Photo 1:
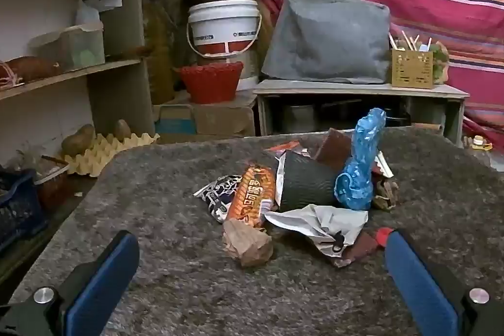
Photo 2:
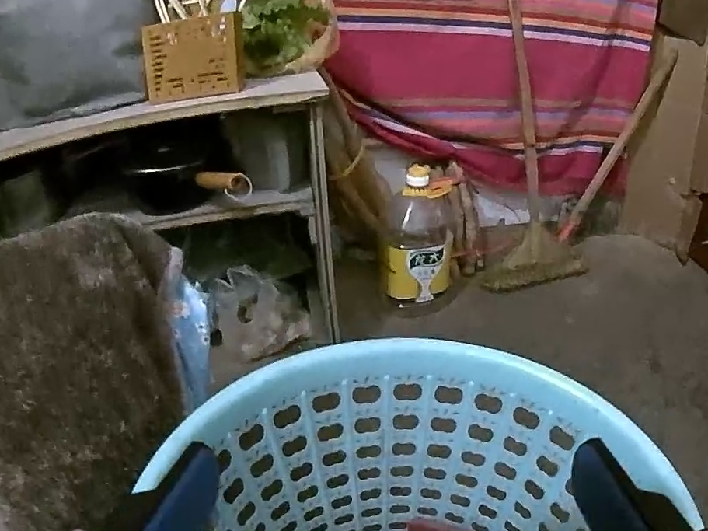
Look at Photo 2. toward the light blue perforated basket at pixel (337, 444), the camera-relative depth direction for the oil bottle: closer
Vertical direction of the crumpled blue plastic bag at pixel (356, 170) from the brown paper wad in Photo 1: up
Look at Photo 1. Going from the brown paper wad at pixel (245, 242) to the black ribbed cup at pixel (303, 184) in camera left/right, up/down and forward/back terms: 66 mm to the right, 48 mm up and 78 mm forward.
